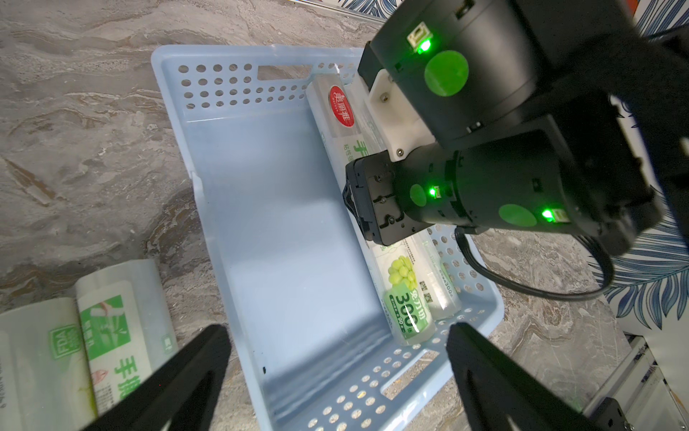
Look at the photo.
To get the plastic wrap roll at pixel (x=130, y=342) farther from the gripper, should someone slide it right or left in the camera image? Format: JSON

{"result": "left"}

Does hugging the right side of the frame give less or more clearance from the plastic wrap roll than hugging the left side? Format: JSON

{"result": "more"}

